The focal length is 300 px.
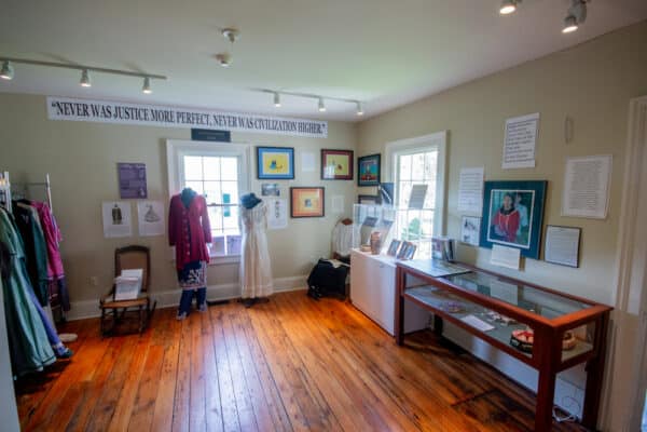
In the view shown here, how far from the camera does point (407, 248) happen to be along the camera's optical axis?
3.10 m

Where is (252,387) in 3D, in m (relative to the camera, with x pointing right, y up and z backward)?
(-0.54, -1.32, -2.27)

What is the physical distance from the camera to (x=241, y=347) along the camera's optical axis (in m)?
2.84

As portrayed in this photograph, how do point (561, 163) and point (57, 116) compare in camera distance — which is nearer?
point (561, 163)

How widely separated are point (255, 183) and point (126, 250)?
1.70 meters

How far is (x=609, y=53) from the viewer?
5.78 feet

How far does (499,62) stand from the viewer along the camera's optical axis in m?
2.21

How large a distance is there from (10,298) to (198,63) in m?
2.29

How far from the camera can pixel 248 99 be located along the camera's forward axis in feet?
10.5

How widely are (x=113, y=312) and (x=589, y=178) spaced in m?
4.36

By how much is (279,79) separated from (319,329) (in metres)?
2.50

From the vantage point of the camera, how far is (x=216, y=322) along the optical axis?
3.34 m

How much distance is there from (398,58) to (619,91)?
1.33 metres

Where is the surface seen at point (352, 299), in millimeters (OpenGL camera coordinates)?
(366, -1070, -3781)

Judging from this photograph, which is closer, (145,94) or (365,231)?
(145,94)

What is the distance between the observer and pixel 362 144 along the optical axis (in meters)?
4.35

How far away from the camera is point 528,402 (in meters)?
2.10

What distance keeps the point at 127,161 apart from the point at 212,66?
6.13ft

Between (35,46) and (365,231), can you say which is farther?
(365,231)

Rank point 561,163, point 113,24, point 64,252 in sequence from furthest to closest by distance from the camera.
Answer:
point 64,252 → point 561,163 → point 113,24

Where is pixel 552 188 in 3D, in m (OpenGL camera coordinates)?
(1.61, 0.19, -2.07)

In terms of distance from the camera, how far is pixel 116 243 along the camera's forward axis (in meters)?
3.47

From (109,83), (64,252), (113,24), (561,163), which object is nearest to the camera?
(113,24)
